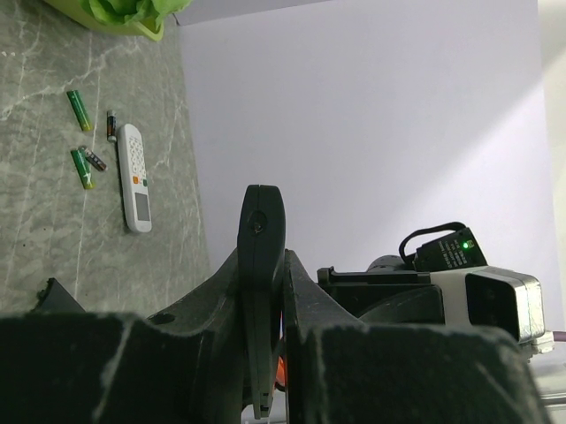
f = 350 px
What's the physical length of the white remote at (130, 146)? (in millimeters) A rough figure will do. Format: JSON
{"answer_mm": 142}
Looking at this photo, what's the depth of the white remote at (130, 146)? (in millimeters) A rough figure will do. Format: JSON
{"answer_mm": 446}
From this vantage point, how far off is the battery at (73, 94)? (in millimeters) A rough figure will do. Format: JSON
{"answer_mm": 366}
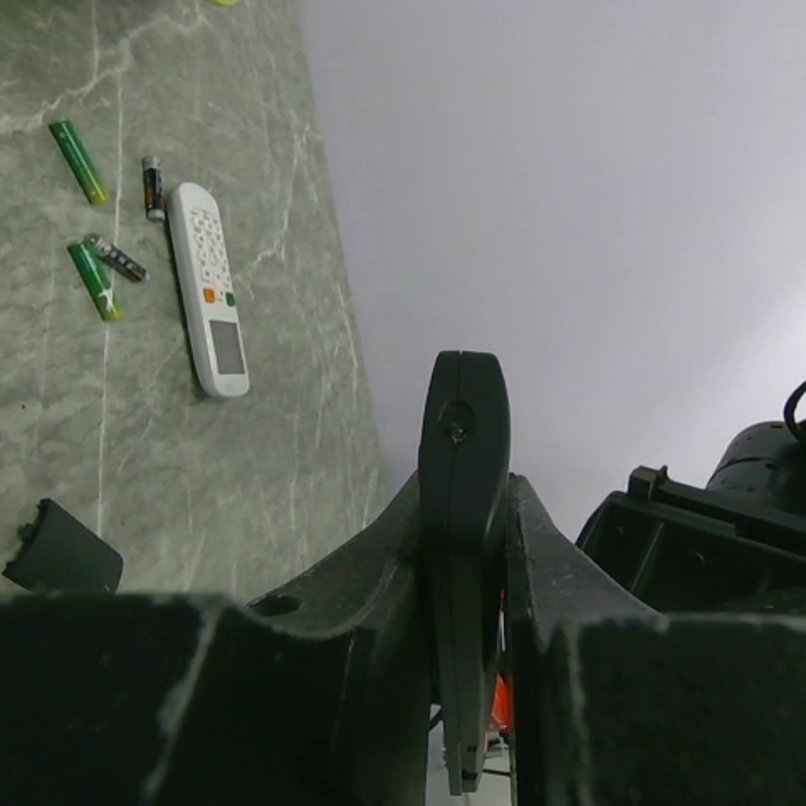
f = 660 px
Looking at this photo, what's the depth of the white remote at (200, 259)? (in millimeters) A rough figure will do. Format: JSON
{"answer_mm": 429}
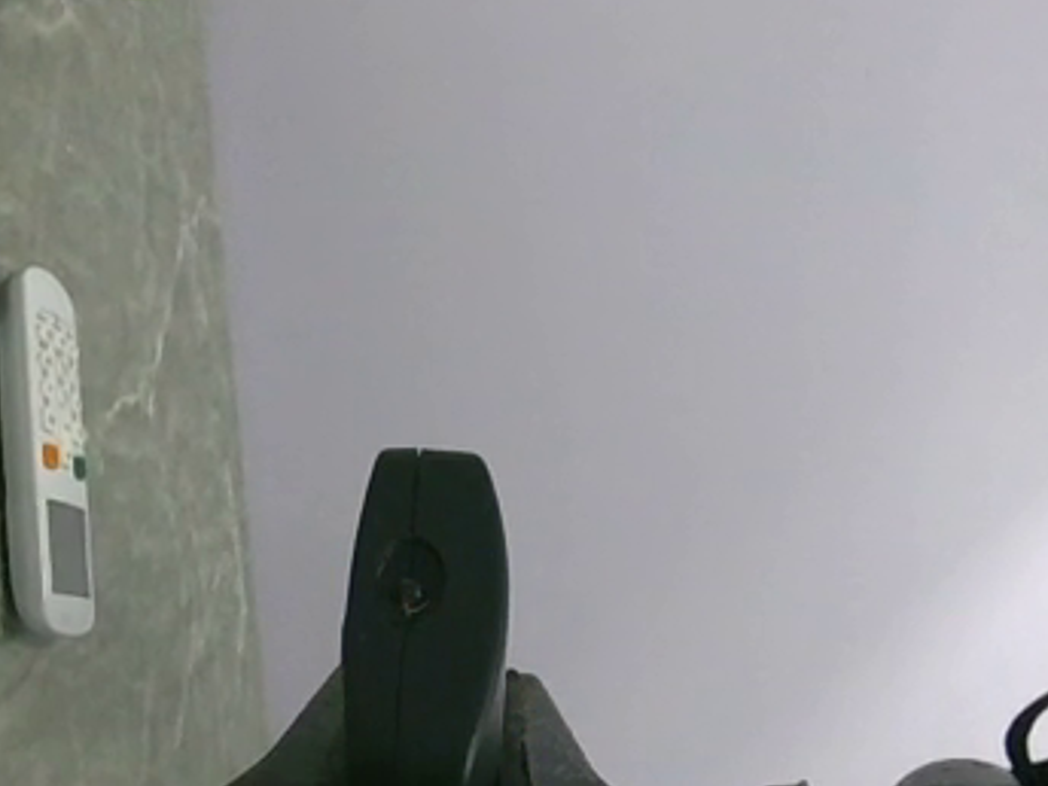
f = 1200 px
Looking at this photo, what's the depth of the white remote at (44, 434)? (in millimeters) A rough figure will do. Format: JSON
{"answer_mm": 451}
